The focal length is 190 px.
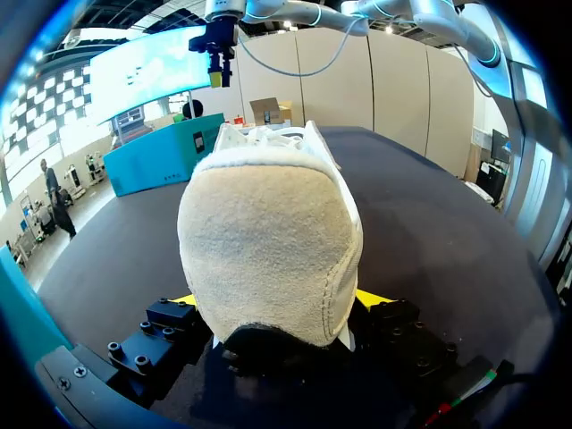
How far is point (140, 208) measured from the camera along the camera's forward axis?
31.3cm

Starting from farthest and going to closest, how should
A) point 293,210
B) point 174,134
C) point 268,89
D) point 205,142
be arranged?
point 268,89
point 205,142
point 174,134
point 293,210

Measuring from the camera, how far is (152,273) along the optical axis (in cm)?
16.8

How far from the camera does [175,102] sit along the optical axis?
93.20 inches

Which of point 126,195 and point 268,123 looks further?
point 268,123

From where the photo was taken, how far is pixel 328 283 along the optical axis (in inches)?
2.15

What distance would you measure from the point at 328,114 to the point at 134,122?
3001mm

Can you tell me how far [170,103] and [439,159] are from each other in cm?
424.9

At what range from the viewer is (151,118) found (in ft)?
7.521

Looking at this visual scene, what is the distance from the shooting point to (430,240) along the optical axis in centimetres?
16.7

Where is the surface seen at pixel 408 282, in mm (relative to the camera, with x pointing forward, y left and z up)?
(132, -108, -56)

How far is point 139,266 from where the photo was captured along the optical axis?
176mm

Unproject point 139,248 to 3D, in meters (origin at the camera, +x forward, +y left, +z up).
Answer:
(0.205, 0.201, -0.042)

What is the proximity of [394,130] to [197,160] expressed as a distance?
2.241m

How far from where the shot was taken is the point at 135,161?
354 mm

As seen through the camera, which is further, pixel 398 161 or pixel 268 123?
pixel 268 123

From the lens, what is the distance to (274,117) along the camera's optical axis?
1599 millimetres

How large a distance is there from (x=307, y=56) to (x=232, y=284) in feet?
7.796

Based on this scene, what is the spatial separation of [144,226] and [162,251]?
0.334 feet

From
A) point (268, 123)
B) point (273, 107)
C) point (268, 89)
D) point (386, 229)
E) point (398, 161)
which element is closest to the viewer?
point (386, 229)

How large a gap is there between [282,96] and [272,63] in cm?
46.4

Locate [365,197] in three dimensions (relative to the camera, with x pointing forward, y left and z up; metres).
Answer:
(0.259, -0.119, 0.032)

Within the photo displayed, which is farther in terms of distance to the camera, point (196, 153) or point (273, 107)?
point (273, 107)
